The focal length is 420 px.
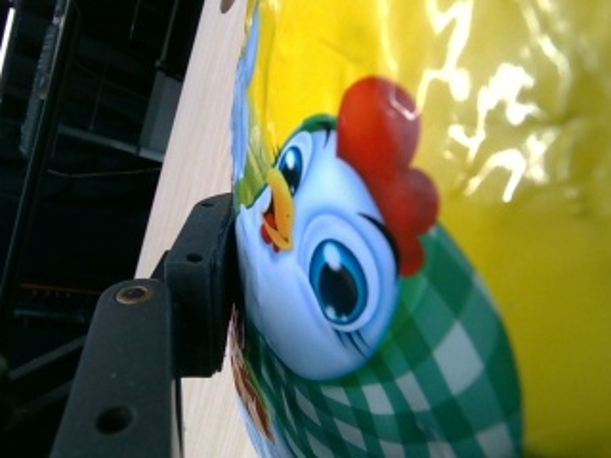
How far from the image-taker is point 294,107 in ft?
0.206

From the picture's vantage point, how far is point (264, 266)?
74 mm

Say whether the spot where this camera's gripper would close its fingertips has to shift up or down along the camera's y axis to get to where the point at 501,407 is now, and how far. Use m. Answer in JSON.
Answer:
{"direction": "down", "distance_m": 0.019}

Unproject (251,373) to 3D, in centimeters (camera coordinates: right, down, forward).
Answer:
(-1.1, 3.0, 8.4)

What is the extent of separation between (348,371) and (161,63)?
140.6 cm

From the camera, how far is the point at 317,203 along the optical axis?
2.39 inches

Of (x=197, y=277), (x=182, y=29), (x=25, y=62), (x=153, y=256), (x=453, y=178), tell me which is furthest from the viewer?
(x=25, y=62)

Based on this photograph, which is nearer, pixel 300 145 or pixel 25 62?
pixel 300 145

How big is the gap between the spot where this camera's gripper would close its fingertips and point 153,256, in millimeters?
390

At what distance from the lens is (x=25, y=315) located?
159.8 cm

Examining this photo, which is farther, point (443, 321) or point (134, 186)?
point (134, 186)

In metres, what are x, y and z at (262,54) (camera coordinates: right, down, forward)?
(-0.007, -0.029, 0.069)

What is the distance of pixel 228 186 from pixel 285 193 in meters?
0.281

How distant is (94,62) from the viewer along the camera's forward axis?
5.956ft

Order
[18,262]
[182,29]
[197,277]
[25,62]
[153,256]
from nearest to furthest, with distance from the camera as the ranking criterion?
[197,277] → [153,256] → [18,262] → [182,29] → [25,62]

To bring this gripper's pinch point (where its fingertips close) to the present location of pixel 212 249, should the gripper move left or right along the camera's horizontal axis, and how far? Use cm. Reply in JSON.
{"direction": "left", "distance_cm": 2.3}

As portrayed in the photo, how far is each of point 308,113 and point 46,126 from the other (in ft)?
4.159

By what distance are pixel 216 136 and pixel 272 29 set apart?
32.7 centimetres

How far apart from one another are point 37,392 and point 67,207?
1.788m

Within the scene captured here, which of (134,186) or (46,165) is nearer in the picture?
(46,165)

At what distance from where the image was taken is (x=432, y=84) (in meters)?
0.047

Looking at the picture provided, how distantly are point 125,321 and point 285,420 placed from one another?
1.35 inches

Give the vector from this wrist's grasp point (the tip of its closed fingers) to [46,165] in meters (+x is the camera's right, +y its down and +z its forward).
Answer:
(-0.719, -0.179, 0.996)

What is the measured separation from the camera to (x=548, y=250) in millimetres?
44

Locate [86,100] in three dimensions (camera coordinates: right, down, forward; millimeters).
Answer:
(-986, -581, 1820)

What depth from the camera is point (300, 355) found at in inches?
2.71

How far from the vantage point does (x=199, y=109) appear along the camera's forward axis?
0.427 m
